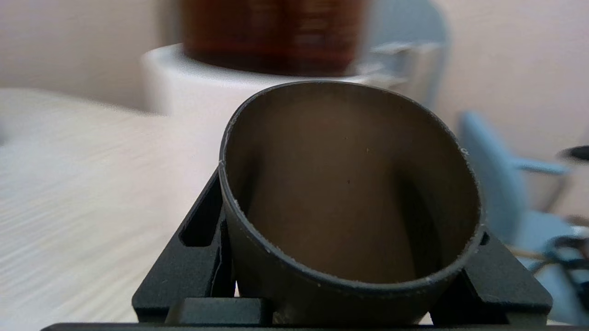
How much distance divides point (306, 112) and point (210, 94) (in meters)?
0.151

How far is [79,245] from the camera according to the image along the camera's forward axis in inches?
15.61

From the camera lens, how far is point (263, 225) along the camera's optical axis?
5.74 inches

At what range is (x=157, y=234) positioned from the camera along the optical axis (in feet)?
1.388

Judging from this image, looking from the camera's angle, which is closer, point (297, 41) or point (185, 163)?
point (297, 41)

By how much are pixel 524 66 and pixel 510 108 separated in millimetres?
163

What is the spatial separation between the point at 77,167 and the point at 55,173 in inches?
1.32

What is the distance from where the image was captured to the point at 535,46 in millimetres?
1120

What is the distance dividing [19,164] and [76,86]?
0.668 meters

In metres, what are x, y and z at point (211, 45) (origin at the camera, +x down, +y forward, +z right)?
(-0.105, 0.255, -0.071)

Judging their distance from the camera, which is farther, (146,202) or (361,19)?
(146,202)

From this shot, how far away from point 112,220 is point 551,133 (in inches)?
61.32

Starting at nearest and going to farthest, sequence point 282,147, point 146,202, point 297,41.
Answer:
point 282,147
point 297,41
point 146,202

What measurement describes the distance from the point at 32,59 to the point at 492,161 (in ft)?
4.624

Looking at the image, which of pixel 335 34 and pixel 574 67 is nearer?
pixel 335 34

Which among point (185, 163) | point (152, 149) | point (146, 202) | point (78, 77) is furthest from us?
point (78, 77)

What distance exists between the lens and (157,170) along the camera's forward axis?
56.4 cm

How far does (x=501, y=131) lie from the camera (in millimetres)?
1277

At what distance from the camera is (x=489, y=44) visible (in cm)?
115.7

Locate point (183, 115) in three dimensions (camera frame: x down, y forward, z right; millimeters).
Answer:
(-49, 276, -103)

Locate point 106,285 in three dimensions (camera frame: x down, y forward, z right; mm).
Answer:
(136, 346, -219)

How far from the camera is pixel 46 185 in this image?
498 millimetres

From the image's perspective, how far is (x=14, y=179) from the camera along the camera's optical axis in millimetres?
504
